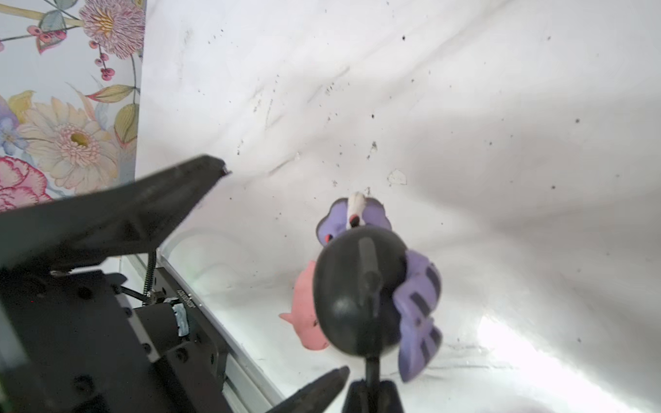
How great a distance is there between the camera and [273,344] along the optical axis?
0.898 feet

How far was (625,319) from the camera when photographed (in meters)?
0.10

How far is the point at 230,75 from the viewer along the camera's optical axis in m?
0.33

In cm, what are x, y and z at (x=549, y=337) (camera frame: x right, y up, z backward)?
(9.0, -5.0, -12.2)

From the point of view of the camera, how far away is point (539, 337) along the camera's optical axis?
0.412 ft

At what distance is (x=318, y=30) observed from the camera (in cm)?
23.3

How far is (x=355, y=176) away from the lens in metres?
0.21

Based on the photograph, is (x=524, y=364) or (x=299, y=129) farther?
(x=299, y=129)

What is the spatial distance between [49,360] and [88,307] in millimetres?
28

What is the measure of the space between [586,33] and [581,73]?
0.046ft

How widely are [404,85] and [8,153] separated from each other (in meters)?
0.61

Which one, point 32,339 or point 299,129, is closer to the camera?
point 32,339

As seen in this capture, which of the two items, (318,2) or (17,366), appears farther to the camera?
(318,2)

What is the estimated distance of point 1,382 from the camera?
0.12m

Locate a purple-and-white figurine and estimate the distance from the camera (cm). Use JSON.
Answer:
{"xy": [416, 300], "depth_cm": 8.7}

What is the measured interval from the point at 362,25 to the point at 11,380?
0.715ft

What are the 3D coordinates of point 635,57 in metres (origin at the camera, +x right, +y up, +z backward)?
(0.108, 0.050, -0.104)

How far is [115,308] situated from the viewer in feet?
0.54
